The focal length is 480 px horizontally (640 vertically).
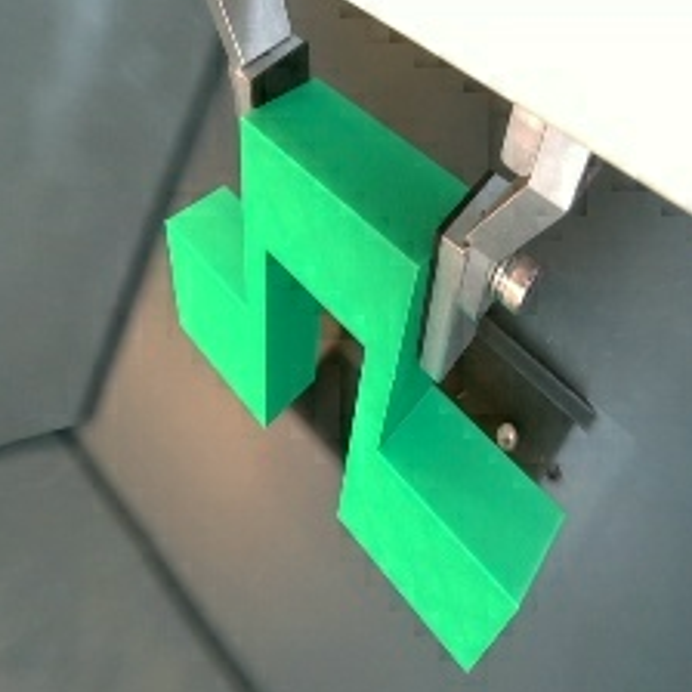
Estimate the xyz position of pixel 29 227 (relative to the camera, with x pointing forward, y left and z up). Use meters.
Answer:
(0.306, 0.206, 0.058)

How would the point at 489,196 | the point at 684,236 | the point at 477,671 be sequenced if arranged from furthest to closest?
the point at 477,671 > the point at 684,236 > the point at 489,196

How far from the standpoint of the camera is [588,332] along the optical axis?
23.4 centimetres

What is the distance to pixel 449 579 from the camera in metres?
0.13

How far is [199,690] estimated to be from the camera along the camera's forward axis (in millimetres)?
302

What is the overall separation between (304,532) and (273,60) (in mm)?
218

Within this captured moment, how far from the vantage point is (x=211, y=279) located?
0.17 meters

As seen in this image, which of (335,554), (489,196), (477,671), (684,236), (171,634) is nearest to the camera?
(489,196)

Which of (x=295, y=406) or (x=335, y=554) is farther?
(x=335, y=554)

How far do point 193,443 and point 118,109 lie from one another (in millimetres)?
168

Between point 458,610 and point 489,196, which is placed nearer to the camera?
point 489,196

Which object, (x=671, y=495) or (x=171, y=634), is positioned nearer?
(x=671, y=495)

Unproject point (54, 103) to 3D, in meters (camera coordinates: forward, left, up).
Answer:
(0.289, 0.178, 0.111)

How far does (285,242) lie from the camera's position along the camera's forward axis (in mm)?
129

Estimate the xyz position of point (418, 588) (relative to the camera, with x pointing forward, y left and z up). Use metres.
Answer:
(0.146, -0.022, -0.056)

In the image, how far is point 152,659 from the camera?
30.6 cm

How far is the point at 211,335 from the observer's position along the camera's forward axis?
184mm

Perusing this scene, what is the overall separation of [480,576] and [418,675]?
171 mm

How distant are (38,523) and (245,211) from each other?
30.0 centimetres

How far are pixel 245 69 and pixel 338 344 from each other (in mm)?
162

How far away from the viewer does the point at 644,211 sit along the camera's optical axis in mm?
225

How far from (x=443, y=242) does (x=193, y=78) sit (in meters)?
0.27

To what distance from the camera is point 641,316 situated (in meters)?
0.23
